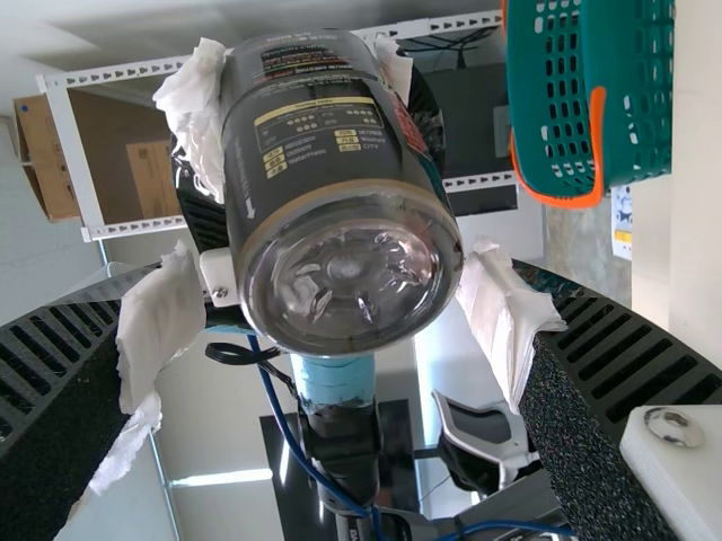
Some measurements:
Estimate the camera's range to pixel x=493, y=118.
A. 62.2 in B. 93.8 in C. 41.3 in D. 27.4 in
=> C
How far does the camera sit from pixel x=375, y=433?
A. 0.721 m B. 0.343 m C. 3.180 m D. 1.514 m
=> B
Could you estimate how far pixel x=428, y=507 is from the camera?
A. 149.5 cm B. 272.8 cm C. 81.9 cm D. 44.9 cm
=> B
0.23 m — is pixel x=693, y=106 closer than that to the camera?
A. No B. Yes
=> A
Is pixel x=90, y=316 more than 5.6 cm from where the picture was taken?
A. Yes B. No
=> A
